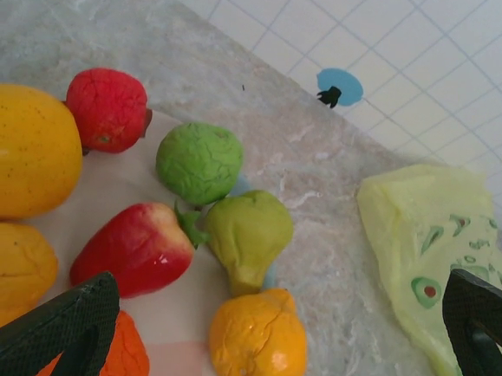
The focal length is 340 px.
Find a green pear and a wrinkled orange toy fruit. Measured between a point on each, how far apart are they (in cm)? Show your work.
Green pear: at (249, 226), depth ≈ 25.7 cm
Wrinkled orange toy fruit: at (257, 341), depth ≈ 20.9 cm
Gap across the image ≈ 6.5 cm
Depth gap = 25.7 - 20.9 = 4.8 cm
Distance = sqrt(gap across the image^2 + depth gap^2) = sqrt(6.5^2 + 4.8^2) = 8.1 cm
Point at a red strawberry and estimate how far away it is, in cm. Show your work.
Location: (143, 246)
Edge pixels: (110, 220), (167, 284)
Span in pixels = sqrt((167 - 110)^2 + (284 - 220)^2) = 86 px
Real span ≈ 5.6 cm
Depth = focal length * real span / span in pixels = 340 * 5.6 / 86 = 22.1 cm
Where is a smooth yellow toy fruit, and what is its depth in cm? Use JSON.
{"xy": [41, 153], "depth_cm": 17.7}
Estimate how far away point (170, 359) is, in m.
0.231
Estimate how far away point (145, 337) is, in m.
0.230
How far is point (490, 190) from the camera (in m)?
0.738
